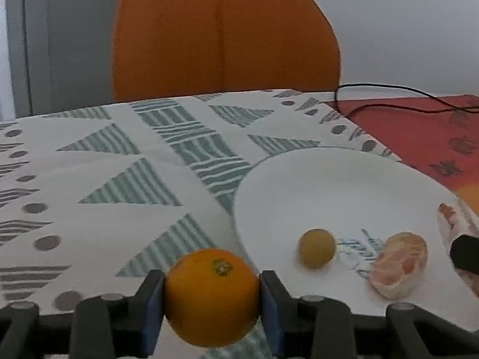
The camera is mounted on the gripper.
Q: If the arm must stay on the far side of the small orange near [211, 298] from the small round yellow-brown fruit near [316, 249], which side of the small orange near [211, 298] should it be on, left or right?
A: left
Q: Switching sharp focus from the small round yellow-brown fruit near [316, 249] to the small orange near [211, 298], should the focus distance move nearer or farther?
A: nearer
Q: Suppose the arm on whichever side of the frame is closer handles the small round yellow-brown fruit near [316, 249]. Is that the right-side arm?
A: yes
